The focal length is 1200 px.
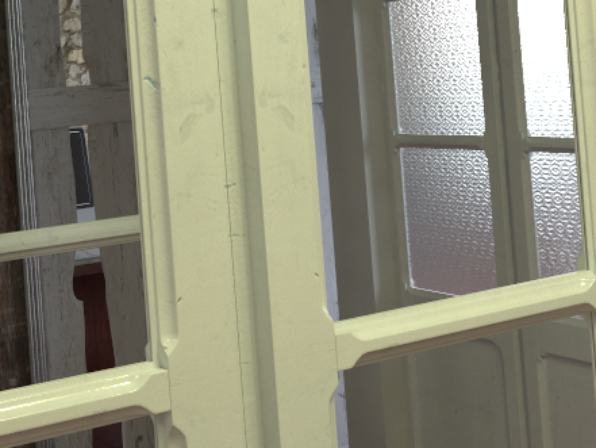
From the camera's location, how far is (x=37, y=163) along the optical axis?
3.44 meters

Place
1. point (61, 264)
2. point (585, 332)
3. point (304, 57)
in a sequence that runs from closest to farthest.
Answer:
1. point (304, 57)
2. point (585, 332)
3. point (61, 264)

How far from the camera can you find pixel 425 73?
3467 millimetres

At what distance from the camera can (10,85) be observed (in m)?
3.35

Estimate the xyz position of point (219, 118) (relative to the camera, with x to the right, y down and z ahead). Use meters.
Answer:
(-0.07, -0.09, 1.01)

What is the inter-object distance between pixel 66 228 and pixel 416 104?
1832mm

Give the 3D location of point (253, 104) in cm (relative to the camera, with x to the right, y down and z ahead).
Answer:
(-4, -10, 100)

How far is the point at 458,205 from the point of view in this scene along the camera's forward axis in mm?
3440

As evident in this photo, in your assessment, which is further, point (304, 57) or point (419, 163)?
point (419, 163)

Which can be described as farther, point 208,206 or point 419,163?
point 419,163

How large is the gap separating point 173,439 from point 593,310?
0.48 metres

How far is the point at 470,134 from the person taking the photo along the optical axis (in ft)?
11.0

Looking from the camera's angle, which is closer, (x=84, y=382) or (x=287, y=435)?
(x=84, y=382)

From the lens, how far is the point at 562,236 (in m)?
3.15

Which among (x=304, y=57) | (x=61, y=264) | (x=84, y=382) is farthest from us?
(x=61, y=264)

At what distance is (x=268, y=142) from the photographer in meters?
1.01

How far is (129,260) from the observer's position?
11.9 feet

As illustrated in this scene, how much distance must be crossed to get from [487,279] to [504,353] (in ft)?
0.65

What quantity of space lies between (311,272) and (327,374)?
9 cm

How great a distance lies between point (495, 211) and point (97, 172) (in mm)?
1145

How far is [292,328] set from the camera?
1040mm

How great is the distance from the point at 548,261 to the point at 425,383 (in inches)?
25.7

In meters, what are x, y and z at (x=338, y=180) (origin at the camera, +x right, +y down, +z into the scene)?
(0.12, -0.13, 3.71)
